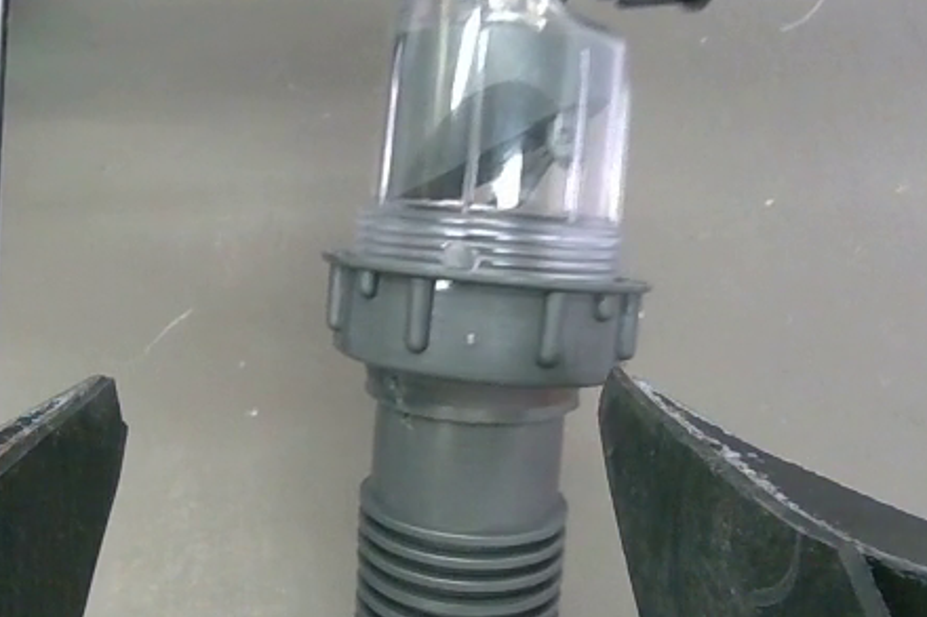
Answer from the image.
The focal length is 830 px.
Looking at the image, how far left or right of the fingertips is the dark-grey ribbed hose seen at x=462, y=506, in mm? right 18
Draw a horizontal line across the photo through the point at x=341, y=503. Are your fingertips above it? Yep
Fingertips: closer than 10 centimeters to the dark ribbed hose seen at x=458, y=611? Yep
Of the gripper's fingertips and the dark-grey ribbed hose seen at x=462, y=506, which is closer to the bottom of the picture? The dark-grey ribbed hose seen at x=462, y=506
